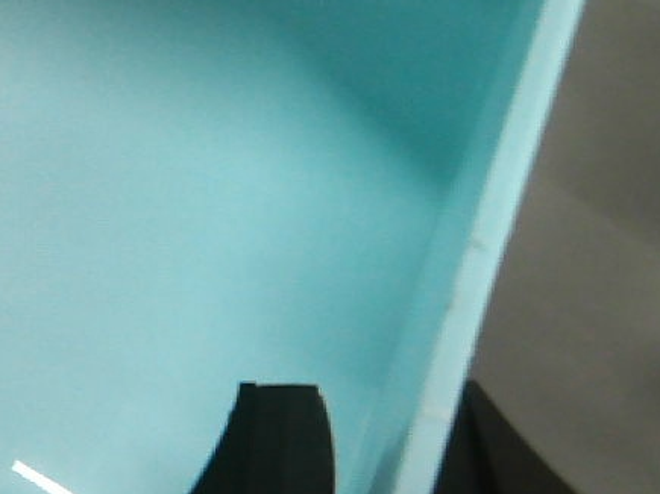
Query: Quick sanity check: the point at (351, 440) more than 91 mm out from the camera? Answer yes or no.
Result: yes
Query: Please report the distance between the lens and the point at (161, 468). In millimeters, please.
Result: 204 mm
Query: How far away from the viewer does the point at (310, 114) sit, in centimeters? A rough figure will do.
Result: 20 cm
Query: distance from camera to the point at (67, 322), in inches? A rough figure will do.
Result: 8 in
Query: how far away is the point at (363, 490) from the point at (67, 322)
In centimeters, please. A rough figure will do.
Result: 11 cm
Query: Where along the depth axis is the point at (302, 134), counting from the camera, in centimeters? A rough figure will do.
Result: 20 cm
